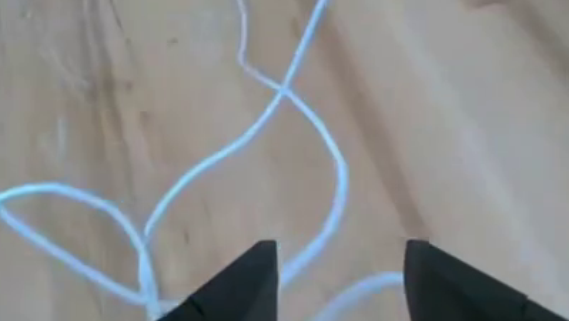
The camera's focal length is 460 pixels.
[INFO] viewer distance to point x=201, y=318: 0.065 m.
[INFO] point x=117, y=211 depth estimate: 0.180 m.
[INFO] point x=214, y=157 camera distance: 0.194 m.
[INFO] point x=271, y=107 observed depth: 0.207 m.
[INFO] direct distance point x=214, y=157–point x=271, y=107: 0.035 m.
